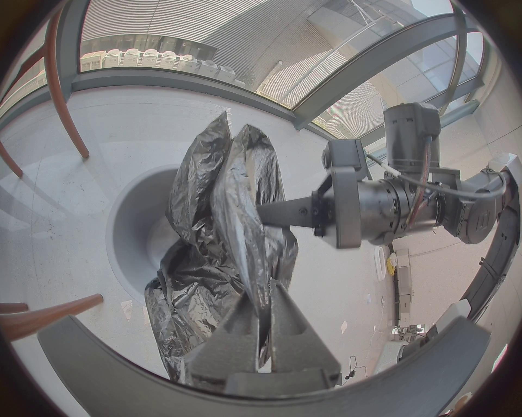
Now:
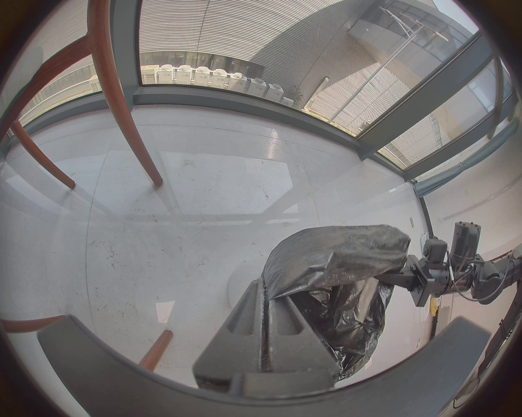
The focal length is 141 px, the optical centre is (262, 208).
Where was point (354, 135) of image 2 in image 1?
[290, 107]
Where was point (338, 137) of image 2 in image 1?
[271, 108]
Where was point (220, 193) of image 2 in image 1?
[139, 159]
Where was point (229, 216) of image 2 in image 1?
hidden
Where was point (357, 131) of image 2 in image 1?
[292, 104]
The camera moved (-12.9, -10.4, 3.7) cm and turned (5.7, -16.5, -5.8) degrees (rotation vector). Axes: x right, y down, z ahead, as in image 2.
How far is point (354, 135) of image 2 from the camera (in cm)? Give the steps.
Same point in image 1: (290, 107)
Lens distortion: too large to triangulate
Depth ≈ 85.8 cm
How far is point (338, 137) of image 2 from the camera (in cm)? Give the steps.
Same point in image 1: (271, 108)
Lens distortion: too large to triangulate
Depth ≈ 78.0 cm
